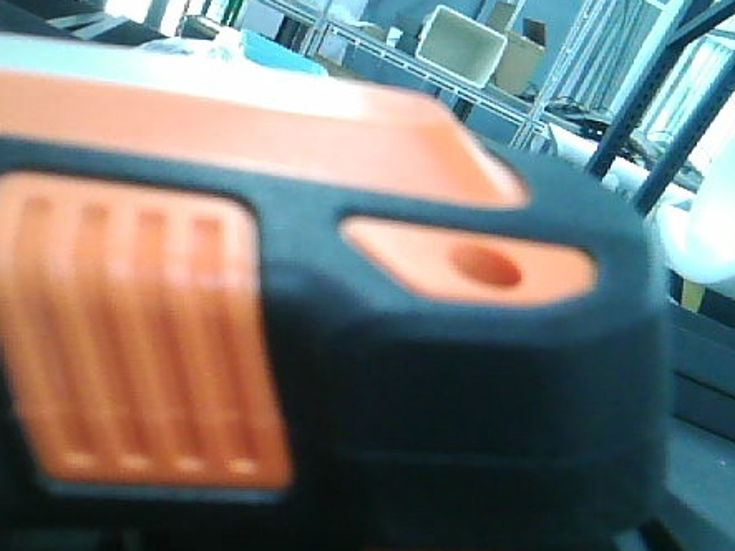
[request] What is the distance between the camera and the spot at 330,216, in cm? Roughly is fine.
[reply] 6
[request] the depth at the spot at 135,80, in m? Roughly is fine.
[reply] 0.08
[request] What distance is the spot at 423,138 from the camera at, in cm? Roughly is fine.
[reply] 8
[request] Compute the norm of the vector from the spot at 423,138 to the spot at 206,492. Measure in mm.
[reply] 37
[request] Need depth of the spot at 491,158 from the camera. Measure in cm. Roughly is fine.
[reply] 7
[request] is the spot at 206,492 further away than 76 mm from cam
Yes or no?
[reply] No.
